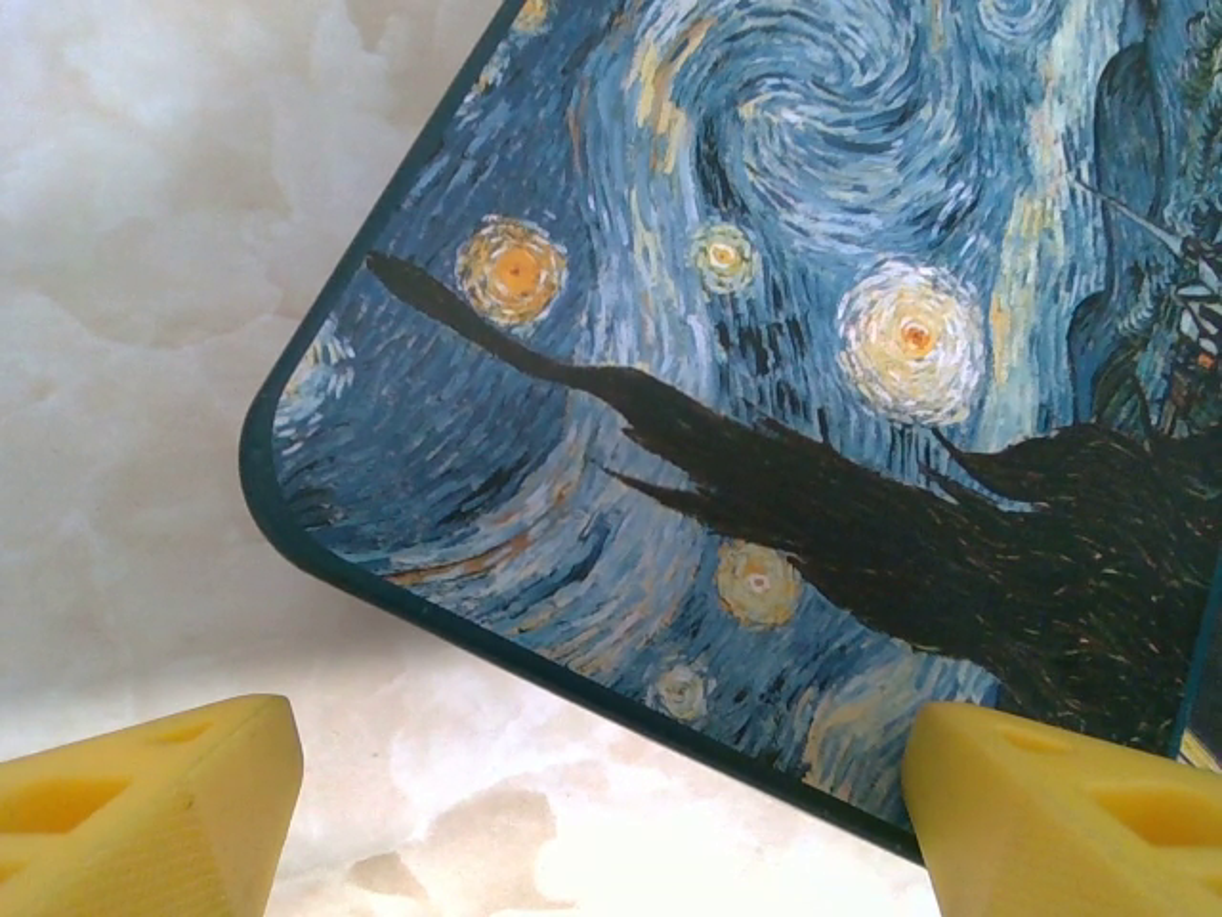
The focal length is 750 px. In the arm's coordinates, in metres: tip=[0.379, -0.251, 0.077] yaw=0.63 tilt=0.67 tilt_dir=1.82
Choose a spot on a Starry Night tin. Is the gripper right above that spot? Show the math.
Starry Night tin: pixel (749, 381)
Going straight down, the gripper lands at: (604, 739)
Error right in the picture ≈ 0.015 m
Error up in the picture ≈ 0.045 m
Picture right, in the arm's axes = (cos(yaw), sin(yaw)) = (cos(0.63), sin(0.63)) = (0.808, 0.589)
Picture up, in the arm's axes = (-sin(yaw), cos(yaw)) = (-0.589, 0.808)
Move = error right × picture right + error up × picture up = 0.015 × (0.808, 0.589) + 0.045 × (-0.589, 0.808) = (-0.014, 0.045) m
New position = tip + move = (0.379, -0.251) + (-0.014, 0.045) = (0.365, -0.206) m
Distance to move = √((-0.014)² + 0.045²) = 0.047 m
Lined up (within 0.02 m)? 0.047 ≥ 0.02, so no
